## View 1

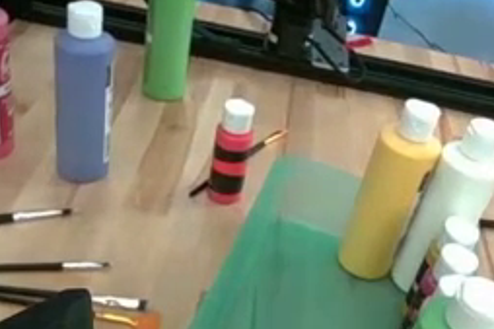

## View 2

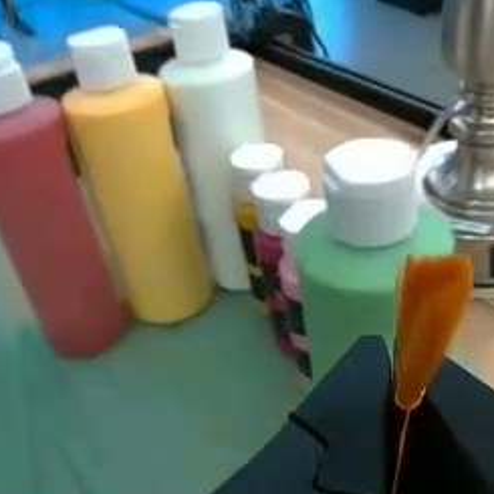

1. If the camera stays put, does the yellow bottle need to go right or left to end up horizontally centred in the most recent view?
Right.
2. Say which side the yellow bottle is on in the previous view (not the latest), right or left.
Right.
